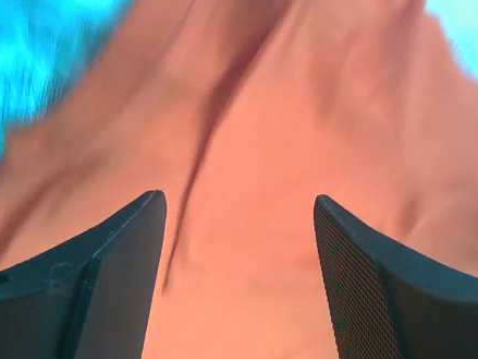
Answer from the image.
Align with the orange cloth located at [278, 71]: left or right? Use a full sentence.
From the hand's current position, the orange cloth is to the right.
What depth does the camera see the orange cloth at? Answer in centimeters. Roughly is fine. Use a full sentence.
The estimated depth of the orange cloth from the camera is 22 centimetres.
